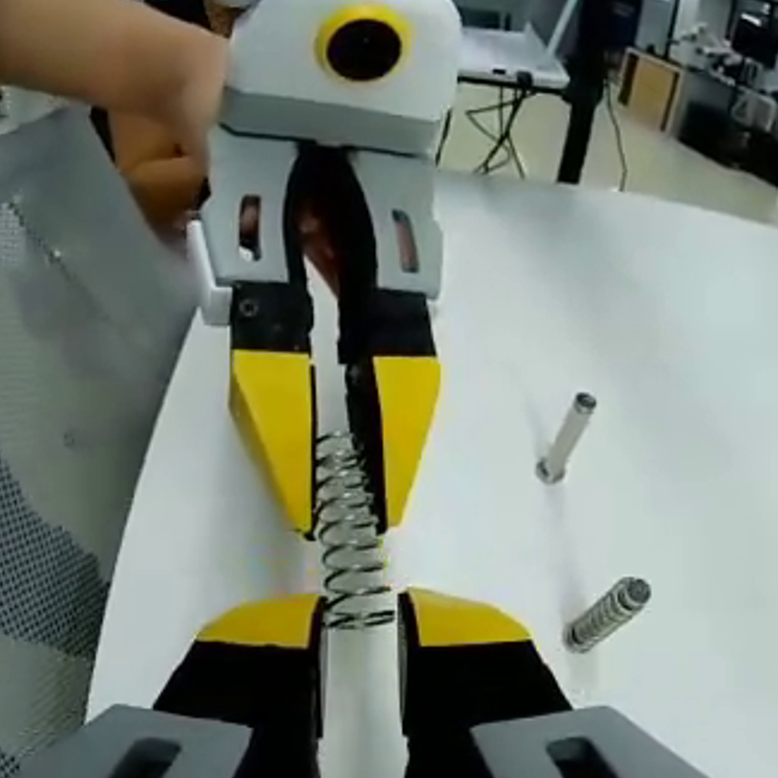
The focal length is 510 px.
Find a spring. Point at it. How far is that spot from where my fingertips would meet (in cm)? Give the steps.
Where the fingertips would meet: pixel (361, 604), depth ≈ 12.5 cm
Spring: pixel (343, 503), depth ≈ 13.3 cm
Ahead = object depth − fingertip depth = 13.3 − 12.5 = 0.8 cm
Right of the fingertips ≈ -0.5 cm
Down from the fingertips ≈ -2.7 cm
Distance = √(ahead² + right² + down²) = √(0.8² + (-0.5)² + (-2.7)²) = 2.9 cm
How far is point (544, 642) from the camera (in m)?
0.192
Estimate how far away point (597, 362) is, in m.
0.329
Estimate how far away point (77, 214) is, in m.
0.268
